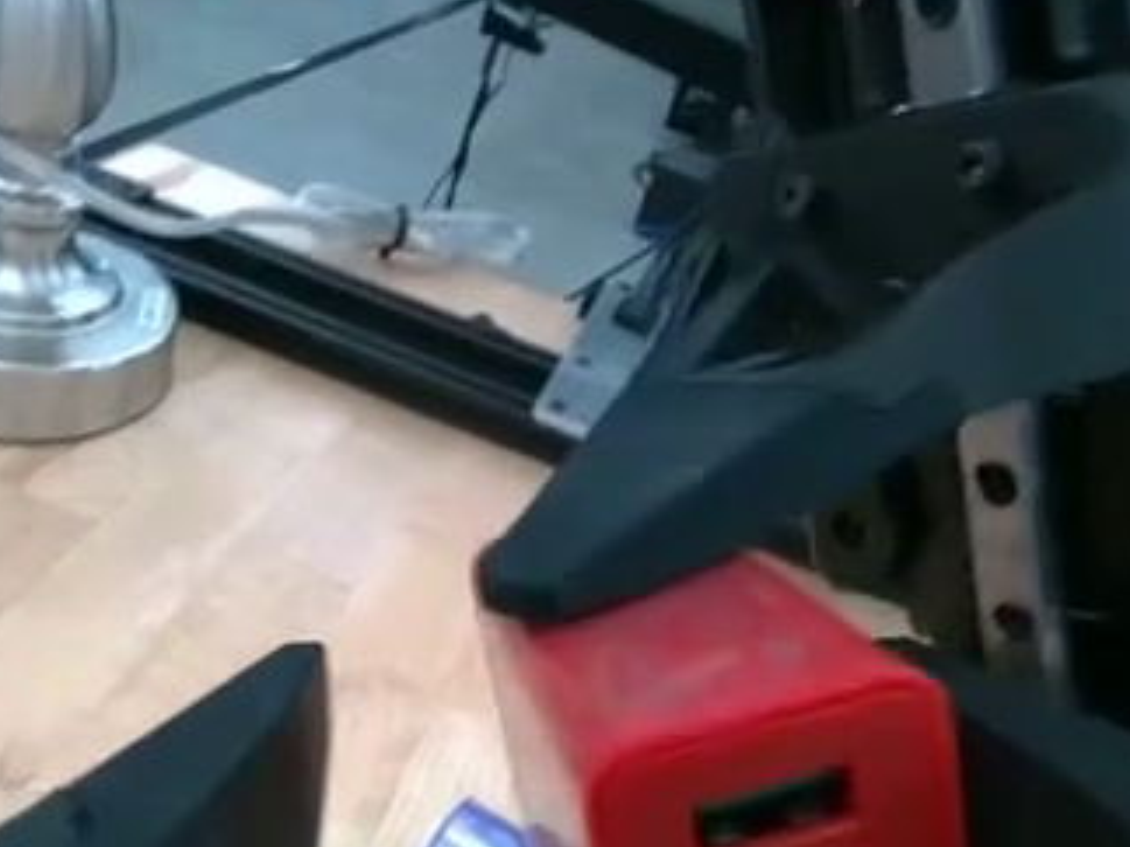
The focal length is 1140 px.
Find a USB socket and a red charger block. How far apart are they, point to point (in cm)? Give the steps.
USB socket: pixel (809, 799), depth ≈ 8.2 cm
Red charger block: pixel (732, 743), depth ≈ 7.9 cm
Difference across the image ≈ 0.8 cm
Depth difference = 8.2 - 7.9 = 0.3 cm
Straight-line distance = √(difference across the image² + depth difference²) = √(0.8² + 0.3²) = 0.9 cm
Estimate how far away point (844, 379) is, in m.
0.113
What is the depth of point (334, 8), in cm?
420.0
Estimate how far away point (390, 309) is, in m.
0.569
